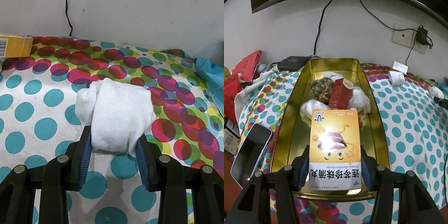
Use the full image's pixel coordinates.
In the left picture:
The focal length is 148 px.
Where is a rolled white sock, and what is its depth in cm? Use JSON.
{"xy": [120, 113], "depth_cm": 11.4}
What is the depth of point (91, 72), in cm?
21.2
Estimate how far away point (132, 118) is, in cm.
11.3
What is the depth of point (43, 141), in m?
0.133
